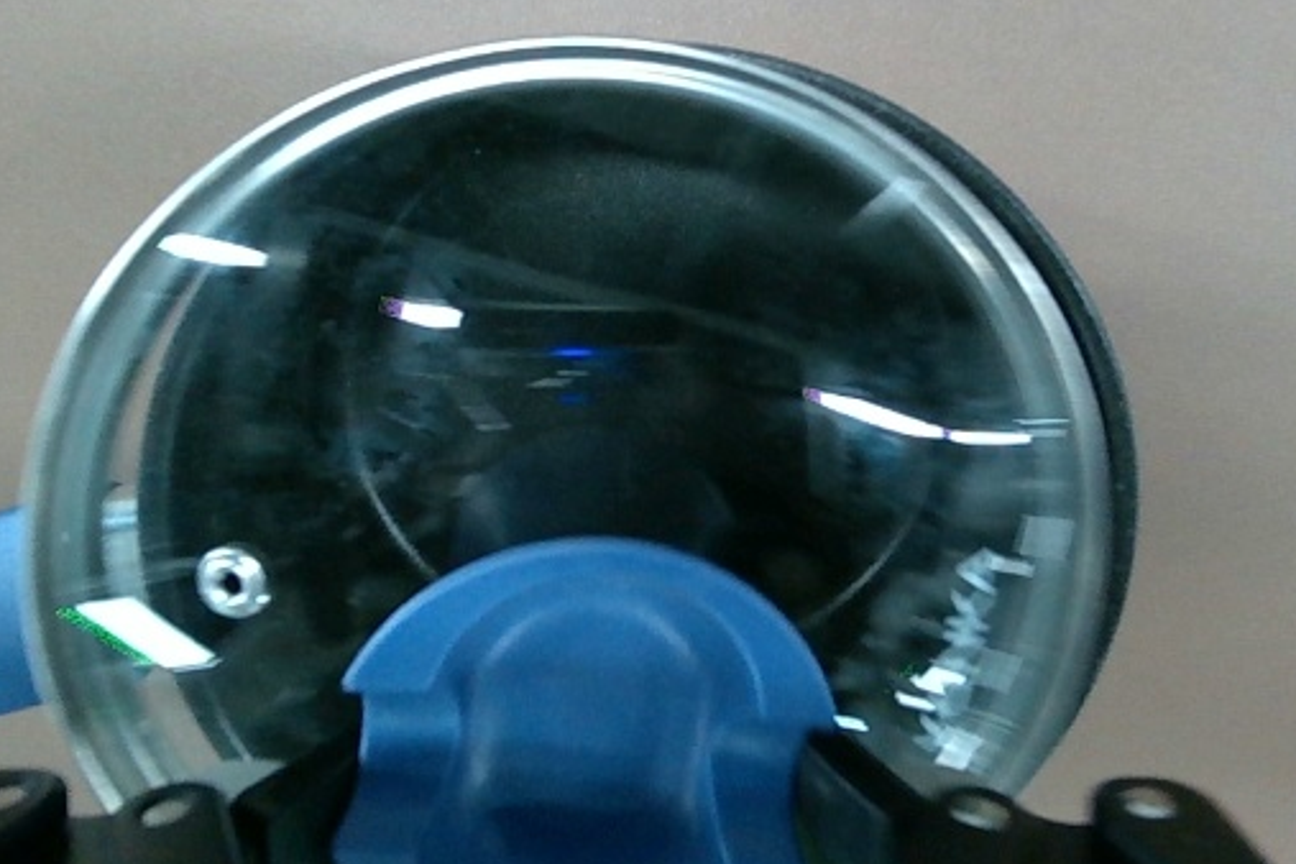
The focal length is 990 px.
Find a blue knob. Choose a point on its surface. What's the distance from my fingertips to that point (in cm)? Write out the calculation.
Where the fingertips would meet: at (610, 692), depth ≈ 16.4 cm
Blue knob: at (591, 729), depth ≈ 12.1 cm
Forward = object depth - fingertip depth = 12.1 - 16.4 = -4.3 cm
Right of the fingertips ≈ 0.0 cm
Down from the fingertips ≈ -1.2 cm
Total distance = √(forward² + right² + down²) = √((-4.3)² + 0.0² + (-1.2)²) = 4.5 cm
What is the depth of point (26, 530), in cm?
14.9
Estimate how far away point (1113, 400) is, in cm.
15.8
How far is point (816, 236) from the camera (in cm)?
15.7
